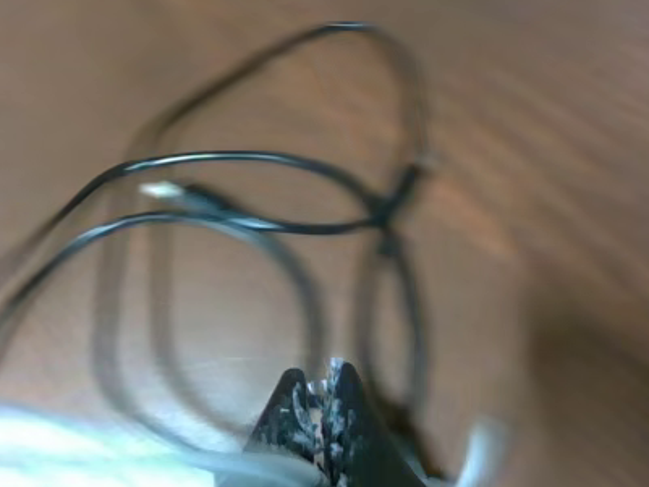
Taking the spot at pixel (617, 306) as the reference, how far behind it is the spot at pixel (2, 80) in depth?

Close to 95 millimetres.

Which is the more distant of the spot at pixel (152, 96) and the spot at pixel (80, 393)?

That's the spot at pixel (152, 96).

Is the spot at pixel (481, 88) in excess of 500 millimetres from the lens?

no

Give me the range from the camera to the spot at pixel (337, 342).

About 212 millimetres.

